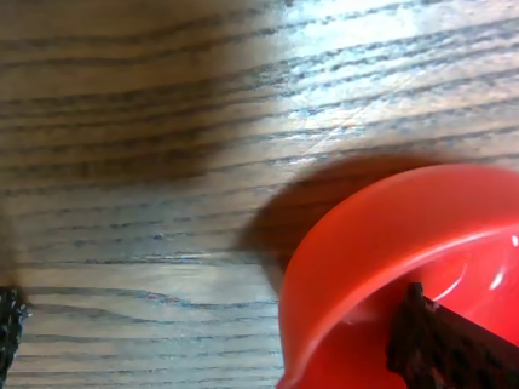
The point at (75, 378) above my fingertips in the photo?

No.

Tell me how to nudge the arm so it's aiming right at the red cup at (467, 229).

45 millimeters right, then 34 millimeters up.

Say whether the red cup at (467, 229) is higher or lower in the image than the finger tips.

Higher.

